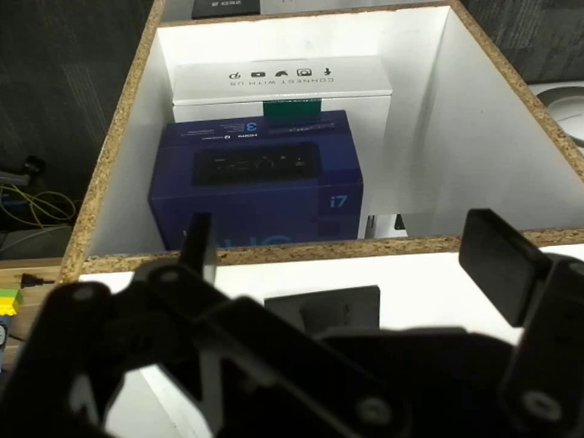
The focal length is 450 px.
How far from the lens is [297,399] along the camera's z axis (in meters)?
0.073

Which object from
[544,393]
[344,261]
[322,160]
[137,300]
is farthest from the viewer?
[322,160]

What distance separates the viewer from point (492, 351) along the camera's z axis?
9.1 cm

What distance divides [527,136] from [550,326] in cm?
25.5

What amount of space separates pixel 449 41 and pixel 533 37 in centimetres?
103.9

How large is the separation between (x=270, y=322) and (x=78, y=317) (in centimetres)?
4.2

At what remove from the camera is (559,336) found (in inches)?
3.40

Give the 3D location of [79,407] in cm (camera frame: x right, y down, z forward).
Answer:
(-3.8, 3.3, 7.7)

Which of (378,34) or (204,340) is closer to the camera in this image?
(204,340)

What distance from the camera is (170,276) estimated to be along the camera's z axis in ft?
0.357

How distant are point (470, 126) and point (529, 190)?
96 millimetres

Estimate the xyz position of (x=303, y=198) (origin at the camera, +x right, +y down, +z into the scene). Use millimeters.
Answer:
(8, -15, 332)

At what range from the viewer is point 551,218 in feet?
0.919

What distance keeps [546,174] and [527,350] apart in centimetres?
24.1

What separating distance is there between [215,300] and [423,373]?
46 mm

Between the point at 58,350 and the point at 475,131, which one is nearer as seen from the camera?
the point at 58,350

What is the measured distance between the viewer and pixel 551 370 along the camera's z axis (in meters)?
0.078

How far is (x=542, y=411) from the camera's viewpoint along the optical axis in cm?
7.0

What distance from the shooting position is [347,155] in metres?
0.349

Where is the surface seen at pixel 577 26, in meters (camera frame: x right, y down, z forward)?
(0.762, -0.516, 1.242)

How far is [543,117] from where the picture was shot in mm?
300

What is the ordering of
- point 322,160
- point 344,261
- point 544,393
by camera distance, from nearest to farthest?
point 544,393
point 344,261
point 322,160
